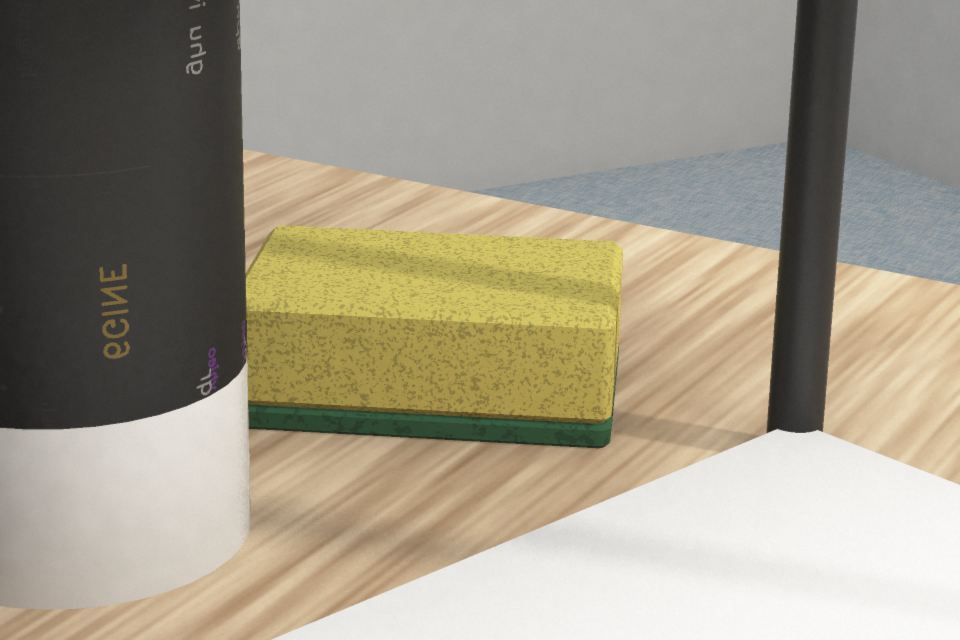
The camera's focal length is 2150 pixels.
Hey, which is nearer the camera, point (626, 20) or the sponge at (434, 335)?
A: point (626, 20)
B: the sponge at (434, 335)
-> B
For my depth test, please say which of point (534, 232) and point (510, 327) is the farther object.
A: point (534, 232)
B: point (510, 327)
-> A
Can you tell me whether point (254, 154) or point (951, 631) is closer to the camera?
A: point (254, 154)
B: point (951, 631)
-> B
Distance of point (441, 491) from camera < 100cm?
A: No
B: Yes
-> B
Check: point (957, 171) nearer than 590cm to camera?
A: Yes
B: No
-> A
